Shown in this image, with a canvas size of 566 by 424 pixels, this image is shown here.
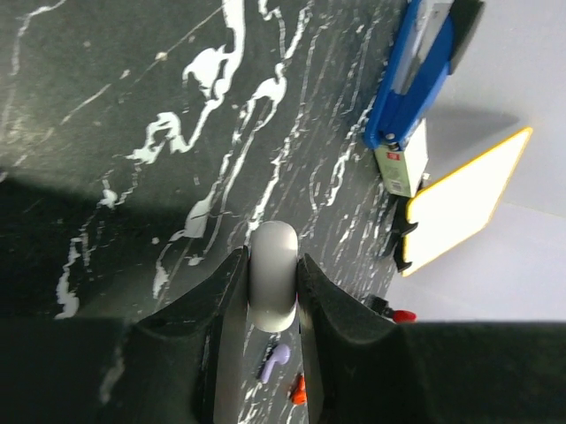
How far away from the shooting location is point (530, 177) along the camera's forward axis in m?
0.616

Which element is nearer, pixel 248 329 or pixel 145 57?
pixel 145 57

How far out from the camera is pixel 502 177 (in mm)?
560

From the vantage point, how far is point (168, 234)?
13.9 centimetres

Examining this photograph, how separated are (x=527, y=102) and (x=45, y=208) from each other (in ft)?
1.738

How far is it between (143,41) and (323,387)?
10.7 cm

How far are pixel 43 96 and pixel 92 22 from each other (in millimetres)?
24

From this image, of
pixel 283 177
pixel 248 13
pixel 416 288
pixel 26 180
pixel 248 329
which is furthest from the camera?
pixel 416 288

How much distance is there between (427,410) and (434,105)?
0.577m

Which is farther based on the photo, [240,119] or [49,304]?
[240,119]

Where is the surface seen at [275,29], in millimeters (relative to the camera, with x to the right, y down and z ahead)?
(0, -85, 158)

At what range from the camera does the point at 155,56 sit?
0.362ft

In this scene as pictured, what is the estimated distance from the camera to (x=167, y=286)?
148mm

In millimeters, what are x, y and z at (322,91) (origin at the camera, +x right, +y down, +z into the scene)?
(29, -77, 216)

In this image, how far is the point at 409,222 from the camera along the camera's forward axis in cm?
51.0

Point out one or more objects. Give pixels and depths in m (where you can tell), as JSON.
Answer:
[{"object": "white rounded charging case", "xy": [271, 276], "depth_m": 0.135}, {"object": "red earbud", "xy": [298, 389]}, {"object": "purple earbud", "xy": [271, 361], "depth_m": 0.267}]

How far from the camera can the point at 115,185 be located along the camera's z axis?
11.2cm

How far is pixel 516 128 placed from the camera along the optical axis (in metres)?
0.500
